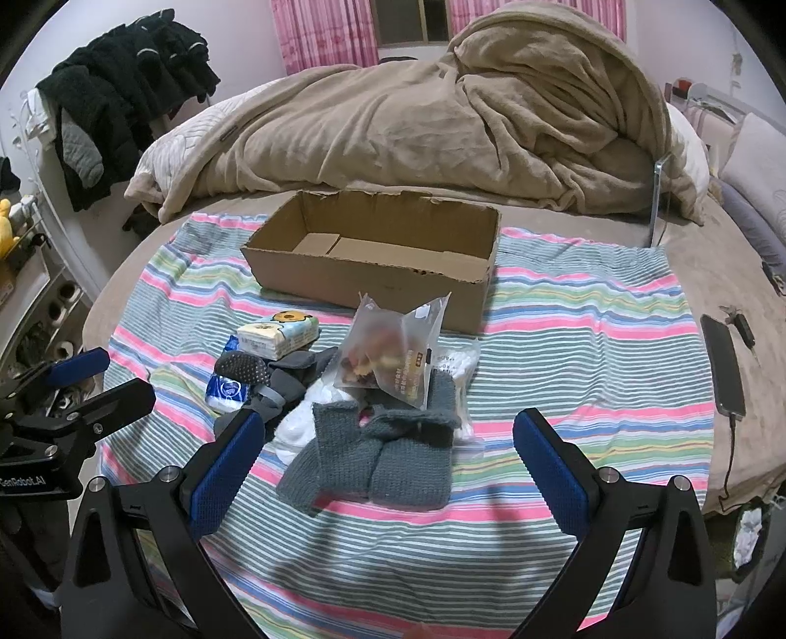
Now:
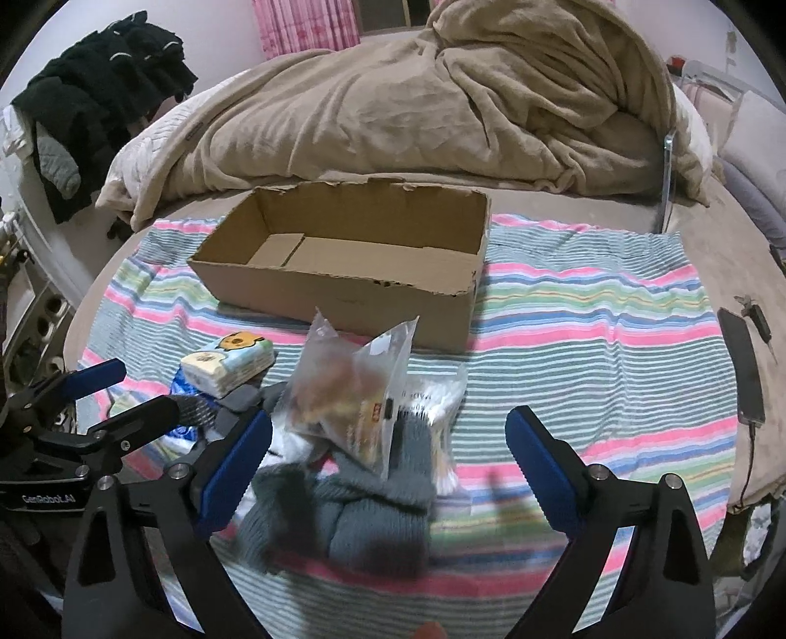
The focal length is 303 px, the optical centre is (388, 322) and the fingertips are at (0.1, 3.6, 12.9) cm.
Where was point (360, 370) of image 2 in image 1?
[407, 329]
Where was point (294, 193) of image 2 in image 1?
[333, 198]
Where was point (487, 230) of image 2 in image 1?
[498, 239]
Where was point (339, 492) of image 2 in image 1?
[383, 429]
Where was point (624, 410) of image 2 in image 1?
[607, 386]
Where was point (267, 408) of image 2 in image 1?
[317, 370]
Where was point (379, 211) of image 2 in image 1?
[407, 220]
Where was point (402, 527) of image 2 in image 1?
[431, 462]
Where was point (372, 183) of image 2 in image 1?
[404, 195]
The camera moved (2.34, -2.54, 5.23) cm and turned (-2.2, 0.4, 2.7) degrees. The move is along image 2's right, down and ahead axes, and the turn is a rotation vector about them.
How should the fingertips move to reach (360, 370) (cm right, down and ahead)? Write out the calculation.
In image 1: (407, 329)
Lens distortion: small
With the camera's turn undone = (407, 329) rotated by (2.2, -0.4, -2.7) degrees = (405, 317)
Parallax in y = 317 - 370 = -53 px
Pixels from centre = 317 - 322 = -5 px
Depth = (focal length * move down - pixels from centre * move ahead) / parallax = (303 * (-2.54) - (-5) * 5.23) / (-53) = (-769.62 - (-26.15)) / (-53) = -743.47 / (-53) = 14.0 cm
Right of the camera = (x - centre x) * depth / focal length = (360 - 388) * 14.0 / 303 = -1.3 cm
Down from the camera = (y - centre y) * depth / focal length = (370 - 322) * 14.0 / 303 = 2.2 cm
From the fingertips = (right, down, depth) - fingertips = (-1.3, 2.2, 14.0) - (0.1, 3.6, 12.9) = (-1.4, -1.4, 1.1) cm
Between the fingers? maybe
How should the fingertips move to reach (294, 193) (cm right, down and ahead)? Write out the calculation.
In image 1: (333, 198)
Lens distortion: too large to triangulate
Depth: about 29.2 cm
Right of the camera: about -10.1 cm
Down from the camera: about -13.8 cm
From the fingertips = (right, down, depth) - fingertips = (-10.1, -13.8, 29.2) - (0.1, 3.6, 12.9) = (-10.2, -17.4, 16.3) cm
Between the fingers? no
